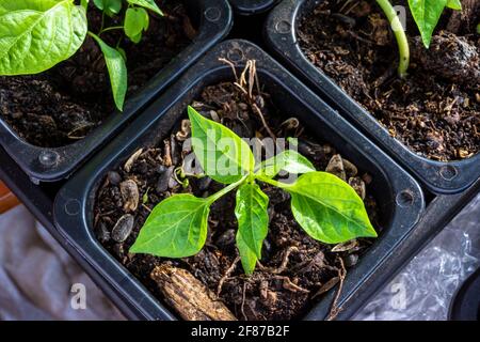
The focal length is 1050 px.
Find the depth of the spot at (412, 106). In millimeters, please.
361mm
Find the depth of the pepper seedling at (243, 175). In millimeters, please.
320mm
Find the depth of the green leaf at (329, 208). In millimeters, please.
315mm
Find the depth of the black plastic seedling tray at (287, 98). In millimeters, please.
349mm
